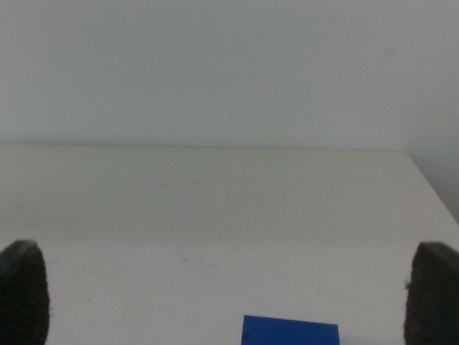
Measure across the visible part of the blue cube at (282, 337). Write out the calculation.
True size ≈ 5.2 cm
Edges: (242, 337), (338, 337)
Size in the image = 338 - 242 = 96 px
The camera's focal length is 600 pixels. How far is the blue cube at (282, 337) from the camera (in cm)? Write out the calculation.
Depth = focal length * true size / size in the image = 600 * 5.2 / 96 = 32.5 cm
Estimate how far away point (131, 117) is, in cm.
66.1
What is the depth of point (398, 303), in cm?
41.2
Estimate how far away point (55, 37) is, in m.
0.63
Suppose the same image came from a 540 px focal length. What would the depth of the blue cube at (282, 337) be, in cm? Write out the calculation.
Depth = focal length * true size / size in the image = 540 * 5.2 / 96 = 29.2 cm
